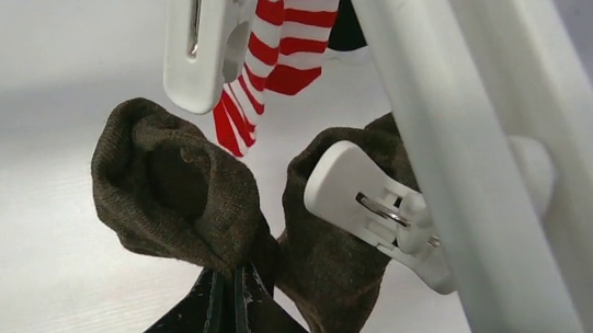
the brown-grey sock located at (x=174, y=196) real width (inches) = 2.0
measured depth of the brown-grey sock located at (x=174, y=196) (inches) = 5.3
